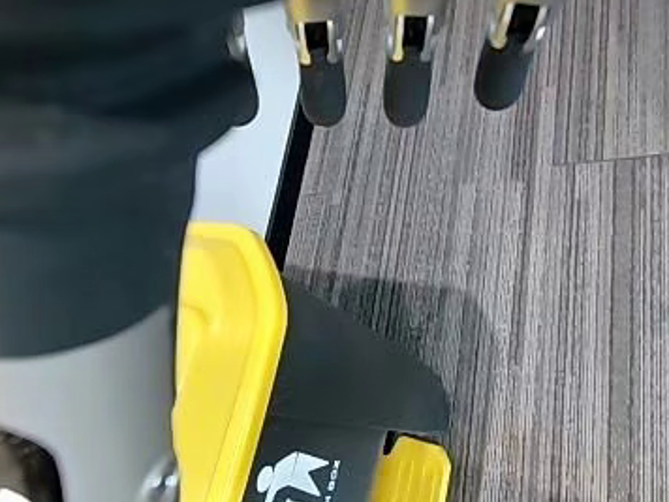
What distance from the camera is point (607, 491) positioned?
58.3 centimetres

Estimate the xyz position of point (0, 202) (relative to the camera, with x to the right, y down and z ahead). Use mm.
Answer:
(-26, -4, 45)

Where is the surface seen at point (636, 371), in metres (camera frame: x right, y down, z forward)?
(0.293, 0.117, 0.606)

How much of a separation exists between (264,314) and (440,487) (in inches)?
14.44

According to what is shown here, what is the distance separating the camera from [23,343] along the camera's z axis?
5.2 cm

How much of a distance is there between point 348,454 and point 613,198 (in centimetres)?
40.6

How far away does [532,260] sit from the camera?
26.88 inches

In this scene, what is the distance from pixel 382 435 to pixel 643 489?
0.242 meters

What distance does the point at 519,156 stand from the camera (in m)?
0.732

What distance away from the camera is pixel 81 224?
0.161ft

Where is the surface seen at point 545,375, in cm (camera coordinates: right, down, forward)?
(21.8, 12.8, 63.9)

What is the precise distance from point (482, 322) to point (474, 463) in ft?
0.491

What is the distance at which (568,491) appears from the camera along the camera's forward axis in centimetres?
59.6

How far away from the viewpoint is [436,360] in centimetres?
69.3

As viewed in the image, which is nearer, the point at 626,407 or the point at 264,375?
the point at 264,375

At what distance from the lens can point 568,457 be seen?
605 mm

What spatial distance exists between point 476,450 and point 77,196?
0.654m

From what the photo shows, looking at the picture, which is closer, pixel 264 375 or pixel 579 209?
pixel 264 375

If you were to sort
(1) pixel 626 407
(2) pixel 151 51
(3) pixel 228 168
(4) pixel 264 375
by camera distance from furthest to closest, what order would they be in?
(3) pixel 228 168, (1) pixel 626 407, (4) pixel 264 375, (2) pixel 151 51

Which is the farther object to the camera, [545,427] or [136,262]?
[545,427]

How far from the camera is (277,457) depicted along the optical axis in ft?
1.280

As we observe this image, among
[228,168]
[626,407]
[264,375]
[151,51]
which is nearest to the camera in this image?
[151,51]

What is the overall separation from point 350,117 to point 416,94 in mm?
700
